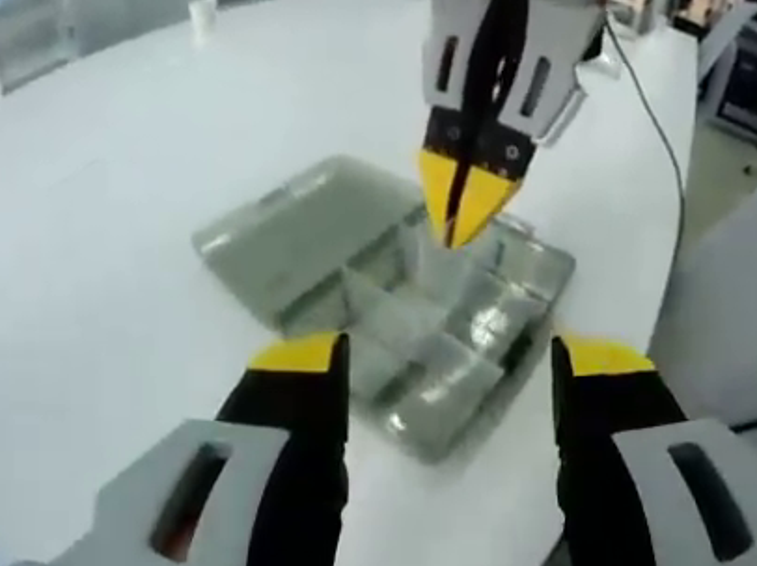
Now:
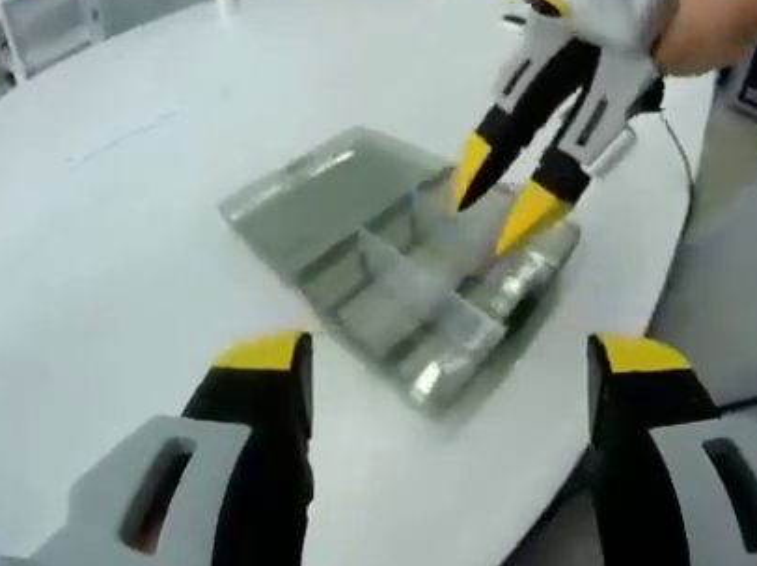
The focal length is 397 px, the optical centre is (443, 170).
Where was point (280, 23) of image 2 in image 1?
[256, 45]
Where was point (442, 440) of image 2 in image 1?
[439, 486]
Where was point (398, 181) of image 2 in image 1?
[380, 214]
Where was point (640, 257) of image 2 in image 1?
[633, 284]
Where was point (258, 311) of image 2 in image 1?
[236, 352]
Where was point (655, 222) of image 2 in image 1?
[645, 247]
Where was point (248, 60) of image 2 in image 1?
[224, 83]
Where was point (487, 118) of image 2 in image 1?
moved
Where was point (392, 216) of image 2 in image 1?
[375, 252]
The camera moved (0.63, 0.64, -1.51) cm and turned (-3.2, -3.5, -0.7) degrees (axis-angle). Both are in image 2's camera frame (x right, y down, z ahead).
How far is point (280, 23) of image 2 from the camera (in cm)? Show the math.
In image 1: (256, 45)
Lens distortion: too large to triangulate
Depth ≈ 72.5 cm
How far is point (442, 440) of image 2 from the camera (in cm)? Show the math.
In image 1: (439, 486)
Lens distortion: too large to triangulate
Depth ≈ 19.2 cm
